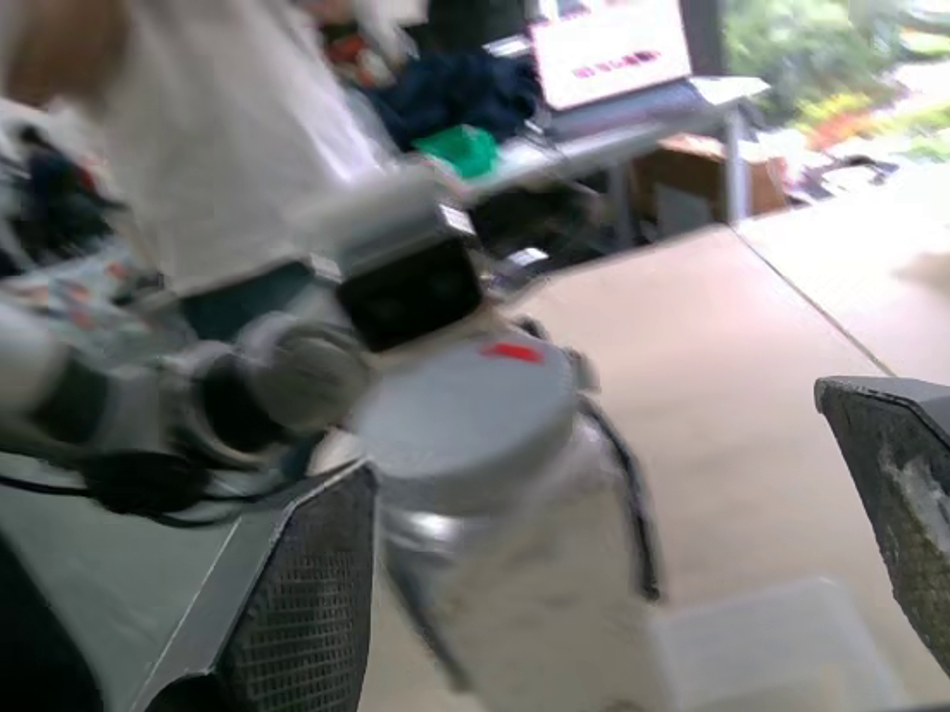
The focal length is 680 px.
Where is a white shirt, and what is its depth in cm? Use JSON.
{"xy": [225, 121], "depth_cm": 93.4}
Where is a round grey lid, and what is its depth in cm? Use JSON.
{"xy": [516, 392], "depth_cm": 15.6}
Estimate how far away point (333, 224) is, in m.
0.18
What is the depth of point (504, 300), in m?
0.22
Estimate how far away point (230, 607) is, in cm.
6.6
